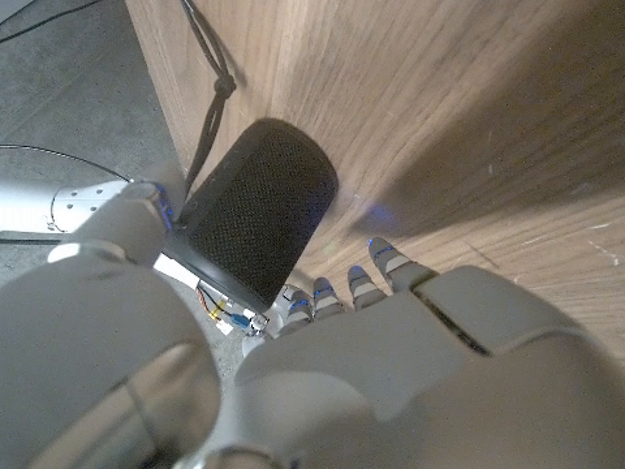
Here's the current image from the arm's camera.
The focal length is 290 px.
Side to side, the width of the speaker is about 2.9 inches.
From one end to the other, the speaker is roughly 4.1 inches.
